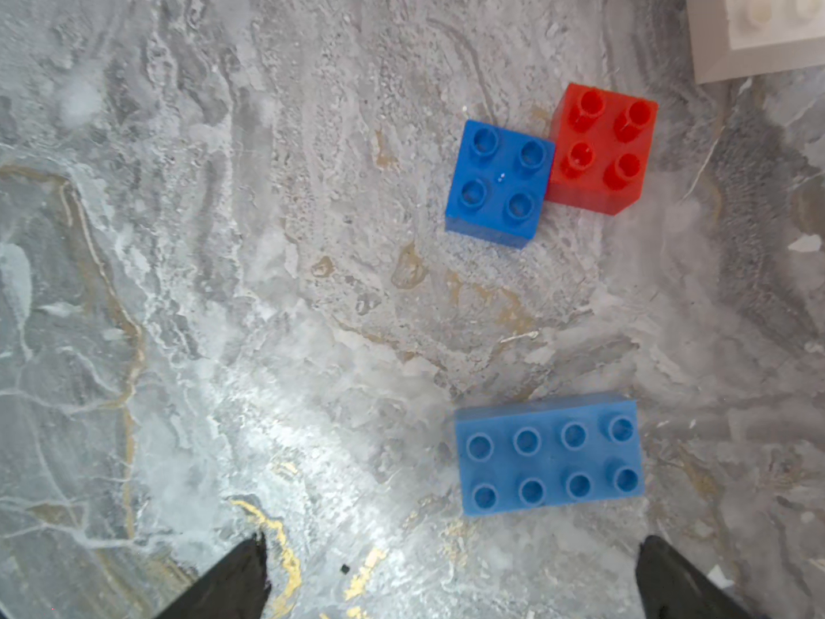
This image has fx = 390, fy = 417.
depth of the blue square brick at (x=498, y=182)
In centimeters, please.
13.2 centimeters
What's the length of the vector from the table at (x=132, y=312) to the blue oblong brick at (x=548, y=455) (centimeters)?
16.5 centimeters
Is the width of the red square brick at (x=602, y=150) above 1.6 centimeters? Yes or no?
yes
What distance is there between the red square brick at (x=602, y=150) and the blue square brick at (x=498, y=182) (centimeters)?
3.8 centimeters
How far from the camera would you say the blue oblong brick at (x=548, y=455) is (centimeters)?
13.3 centimeters
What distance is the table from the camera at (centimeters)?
15.0 centimeters
